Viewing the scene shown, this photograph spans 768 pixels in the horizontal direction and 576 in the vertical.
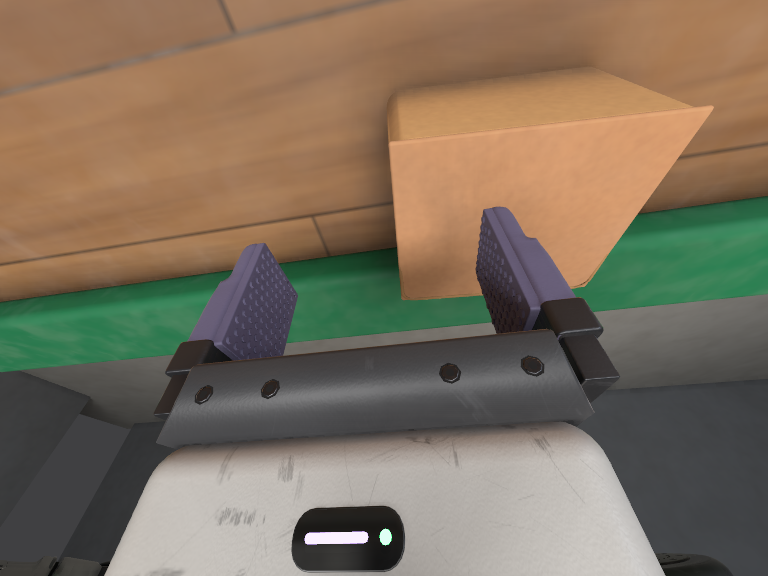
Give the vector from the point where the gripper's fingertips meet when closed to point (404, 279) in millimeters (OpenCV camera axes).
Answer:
(18, 8, 65)

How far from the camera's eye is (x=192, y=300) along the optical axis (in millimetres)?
285

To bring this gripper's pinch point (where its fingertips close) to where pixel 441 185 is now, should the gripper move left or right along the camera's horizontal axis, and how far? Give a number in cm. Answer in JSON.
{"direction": "right", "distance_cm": 3.3}

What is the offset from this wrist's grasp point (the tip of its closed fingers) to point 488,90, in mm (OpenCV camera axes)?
(65, -103, 31)

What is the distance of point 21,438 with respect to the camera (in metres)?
2.329

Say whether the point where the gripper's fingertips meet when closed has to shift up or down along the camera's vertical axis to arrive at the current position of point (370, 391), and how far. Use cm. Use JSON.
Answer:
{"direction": "down", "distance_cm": 3.8}

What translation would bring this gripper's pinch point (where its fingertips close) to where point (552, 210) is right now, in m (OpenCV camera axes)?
(0.098, -0.029, 0.023)

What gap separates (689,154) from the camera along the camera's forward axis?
0.723ft

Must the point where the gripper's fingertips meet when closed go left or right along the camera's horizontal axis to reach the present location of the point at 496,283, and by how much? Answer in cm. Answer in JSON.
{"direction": "right", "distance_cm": 4.6}

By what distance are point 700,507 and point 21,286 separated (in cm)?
398.9

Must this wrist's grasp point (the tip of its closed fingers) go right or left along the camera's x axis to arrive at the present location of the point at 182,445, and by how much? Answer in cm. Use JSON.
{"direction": "left", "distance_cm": 4.4}

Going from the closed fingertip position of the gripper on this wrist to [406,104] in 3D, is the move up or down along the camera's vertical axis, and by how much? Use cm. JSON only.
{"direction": "up", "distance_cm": 9.3}

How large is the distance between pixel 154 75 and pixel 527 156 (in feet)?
0.778

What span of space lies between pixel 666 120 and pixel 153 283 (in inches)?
17.10

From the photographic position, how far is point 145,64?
174mm

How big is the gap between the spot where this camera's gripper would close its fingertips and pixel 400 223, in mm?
38

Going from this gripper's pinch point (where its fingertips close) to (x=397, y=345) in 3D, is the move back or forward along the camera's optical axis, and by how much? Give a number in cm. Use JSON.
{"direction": "back", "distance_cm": 6.2}

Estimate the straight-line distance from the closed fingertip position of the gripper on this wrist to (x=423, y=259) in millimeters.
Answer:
59

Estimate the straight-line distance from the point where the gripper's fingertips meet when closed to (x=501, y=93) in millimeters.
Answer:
122

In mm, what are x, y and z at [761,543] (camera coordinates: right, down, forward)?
(2841, 1923, 2041)
